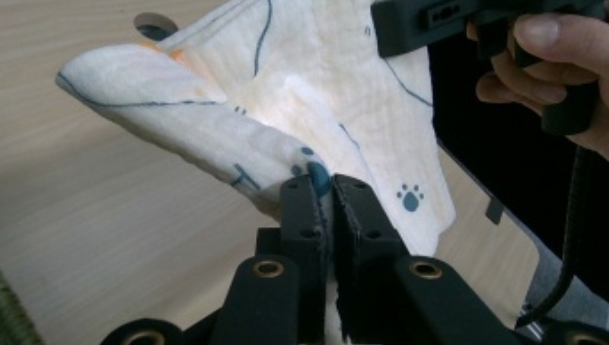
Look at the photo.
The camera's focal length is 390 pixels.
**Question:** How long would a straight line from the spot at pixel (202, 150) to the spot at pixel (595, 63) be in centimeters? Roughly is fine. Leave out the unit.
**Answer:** 18

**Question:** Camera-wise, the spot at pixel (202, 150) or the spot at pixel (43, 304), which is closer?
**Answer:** spot at pixel (202, 150)

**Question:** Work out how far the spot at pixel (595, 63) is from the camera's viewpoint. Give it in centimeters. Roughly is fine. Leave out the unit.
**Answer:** 18

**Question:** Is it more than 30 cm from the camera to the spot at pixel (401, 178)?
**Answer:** No.

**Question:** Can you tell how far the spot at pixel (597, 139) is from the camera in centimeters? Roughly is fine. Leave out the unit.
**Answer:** 23

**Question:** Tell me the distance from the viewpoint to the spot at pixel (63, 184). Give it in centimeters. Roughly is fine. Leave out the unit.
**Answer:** 29

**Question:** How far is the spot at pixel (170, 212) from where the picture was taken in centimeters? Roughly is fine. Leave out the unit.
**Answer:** 32

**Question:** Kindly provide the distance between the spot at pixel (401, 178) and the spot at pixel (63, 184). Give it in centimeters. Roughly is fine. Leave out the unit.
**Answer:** 26

